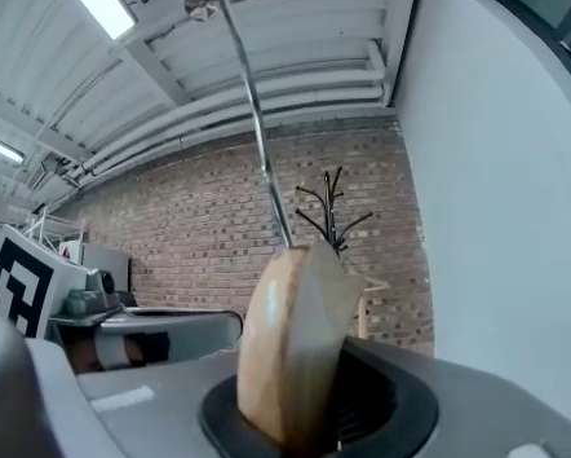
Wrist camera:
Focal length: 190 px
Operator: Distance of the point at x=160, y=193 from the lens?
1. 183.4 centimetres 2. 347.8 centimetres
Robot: 1.
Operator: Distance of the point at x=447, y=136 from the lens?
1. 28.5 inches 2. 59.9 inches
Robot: 1.
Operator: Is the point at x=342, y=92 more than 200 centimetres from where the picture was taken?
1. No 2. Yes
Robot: 1.
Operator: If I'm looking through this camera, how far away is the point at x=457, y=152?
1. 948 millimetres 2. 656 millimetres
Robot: 2.
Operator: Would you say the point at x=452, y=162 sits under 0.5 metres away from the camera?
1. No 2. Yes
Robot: 1.
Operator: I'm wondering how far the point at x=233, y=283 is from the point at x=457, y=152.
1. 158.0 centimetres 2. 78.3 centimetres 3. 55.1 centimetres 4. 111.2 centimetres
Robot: 1.
